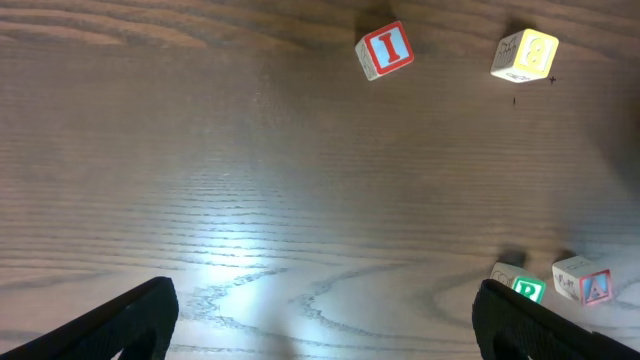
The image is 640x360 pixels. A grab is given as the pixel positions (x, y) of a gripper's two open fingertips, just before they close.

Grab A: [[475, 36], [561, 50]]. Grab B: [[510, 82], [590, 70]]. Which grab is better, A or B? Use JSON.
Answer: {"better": "A", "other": "finger_hits_object"}

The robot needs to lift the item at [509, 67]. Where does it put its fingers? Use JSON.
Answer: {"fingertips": [[473, 64], [555, 57]]}

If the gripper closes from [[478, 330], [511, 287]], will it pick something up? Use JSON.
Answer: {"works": false, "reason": "finger_hits_object"}

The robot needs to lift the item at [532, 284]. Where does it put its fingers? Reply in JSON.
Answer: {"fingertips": [[503, 290], [518, 253]]}

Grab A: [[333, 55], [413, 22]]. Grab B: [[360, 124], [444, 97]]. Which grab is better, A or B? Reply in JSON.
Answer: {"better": "A", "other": "misses"}

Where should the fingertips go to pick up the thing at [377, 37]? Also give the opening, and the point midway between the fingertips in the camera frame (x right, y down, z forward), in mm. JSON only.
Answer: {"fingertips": [[374, 5], [392, 102]], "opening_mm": 74, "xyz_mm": [48, -98, 253]}

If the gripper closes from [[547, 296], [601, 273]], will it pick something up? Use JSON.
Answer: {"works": true}

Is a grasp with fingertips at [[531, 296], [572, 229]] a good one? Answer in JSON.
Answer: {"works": false, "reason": "slips"}

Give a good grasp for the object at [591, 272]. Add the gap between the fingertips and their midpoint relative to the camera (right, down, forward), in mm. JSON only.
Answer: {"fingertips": [[568, 249], [571, 303]], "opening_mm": 56, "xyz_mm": [232, 91, 302]}

